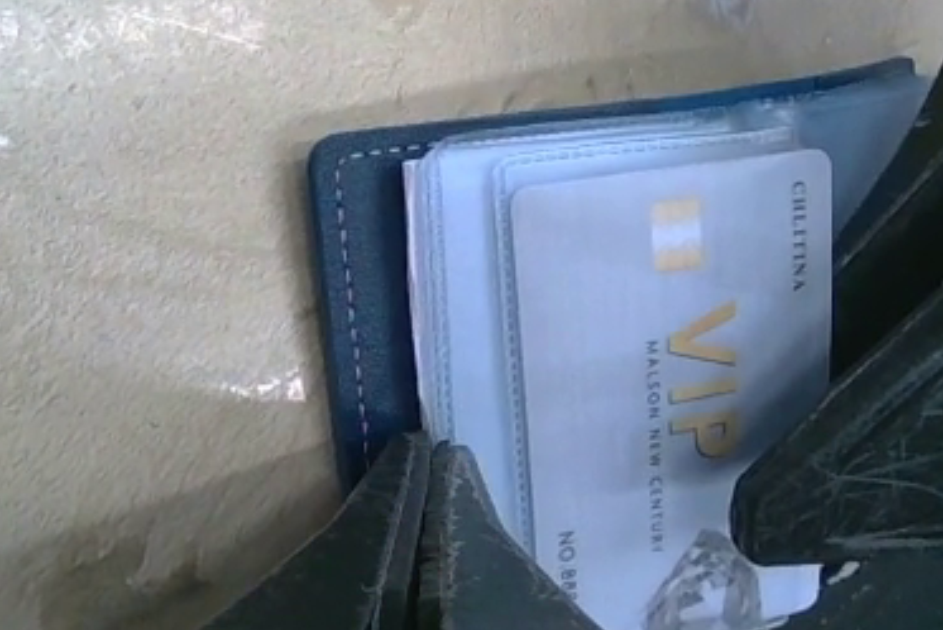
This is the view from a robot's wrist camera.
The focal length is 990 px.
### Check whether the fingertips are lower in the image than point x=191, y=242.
yes

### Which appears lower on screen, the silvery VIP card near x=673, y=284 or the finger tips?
the finger tips

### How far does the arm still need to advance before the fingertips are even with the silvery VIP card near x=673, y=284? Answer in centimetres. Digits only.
2.3

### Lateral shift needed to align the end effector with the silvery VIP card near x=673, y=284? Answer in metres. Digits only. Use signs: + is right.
+0.038

